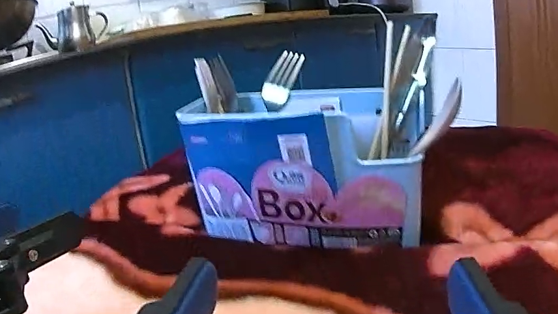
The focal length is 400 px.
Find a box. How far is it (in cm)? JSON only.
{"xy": [287, 176], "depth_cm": 28.2}
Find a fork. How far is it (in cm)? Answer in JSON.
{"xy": [276, 88], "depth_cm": 33.3}
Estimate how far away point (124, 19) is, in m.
1.117
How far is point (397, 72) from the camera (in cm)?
30.4
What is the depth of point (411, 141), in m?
0.320
